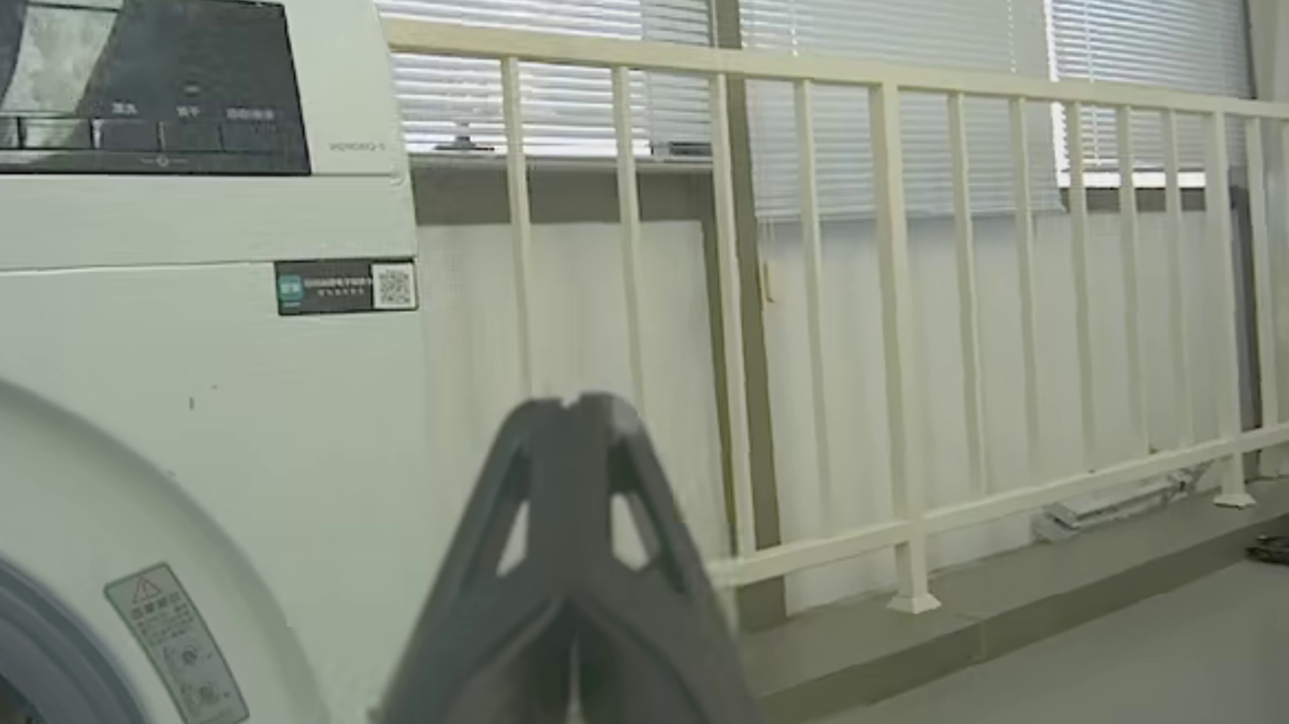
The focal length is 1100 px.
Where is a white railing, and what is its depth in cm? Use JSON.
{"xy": [1283, 140], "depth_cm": 241.6}
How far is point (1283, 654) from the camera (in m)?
1.683
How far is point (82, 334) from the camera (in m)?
0.421
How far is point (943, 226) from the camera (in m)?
1.827
